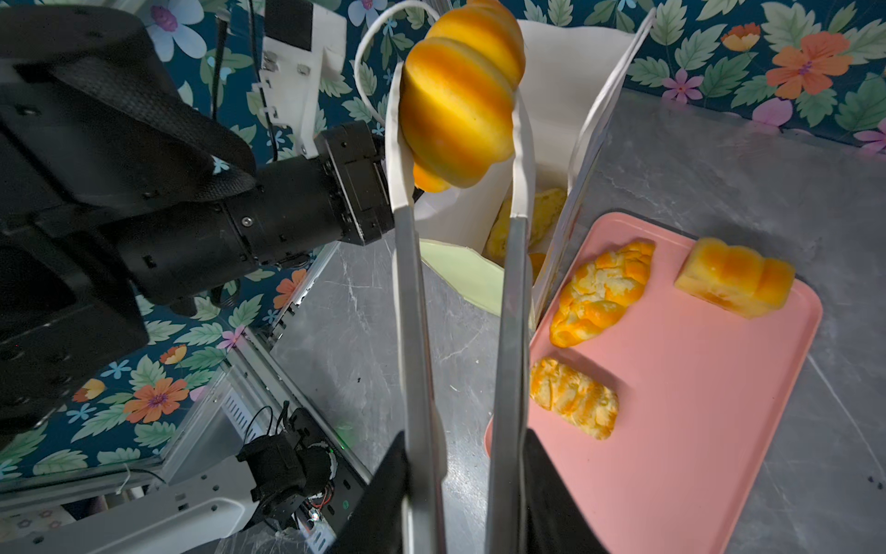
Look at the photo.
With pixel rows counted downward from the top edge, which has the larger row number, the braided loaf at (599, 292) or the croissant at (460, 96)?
the braided loaf

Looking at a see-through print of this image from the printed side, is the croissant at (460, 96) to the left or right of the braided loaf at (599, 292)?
left

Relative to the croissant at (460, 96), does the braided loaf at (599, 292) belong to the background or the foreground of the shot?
the background

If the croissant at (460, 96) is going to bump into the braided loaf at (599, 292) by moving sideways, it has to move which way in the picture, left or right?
right

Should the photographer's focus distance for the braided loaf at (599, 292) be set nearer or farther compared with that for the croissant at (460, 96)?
farther

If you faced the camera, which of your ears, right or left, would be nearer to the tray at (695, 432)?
left

